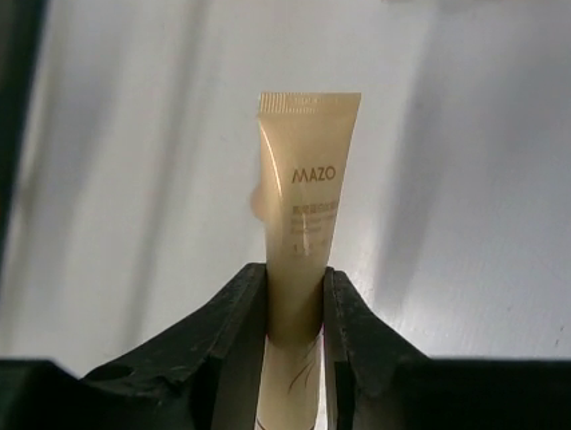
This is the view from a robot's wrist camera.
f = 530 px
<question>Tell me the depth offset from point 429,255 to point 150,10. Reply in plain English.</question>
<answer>by 5 cm</answer>
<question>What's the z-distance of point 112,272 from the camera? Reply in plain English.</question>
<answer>Somewhere near 34 cm.</answer>
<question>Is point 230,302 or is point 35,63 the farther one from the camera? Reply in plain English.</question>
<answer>Farther: point 35,63</answer>
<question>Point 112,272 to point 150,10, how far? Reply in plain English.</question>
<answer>Just about 16 cm.</answer>
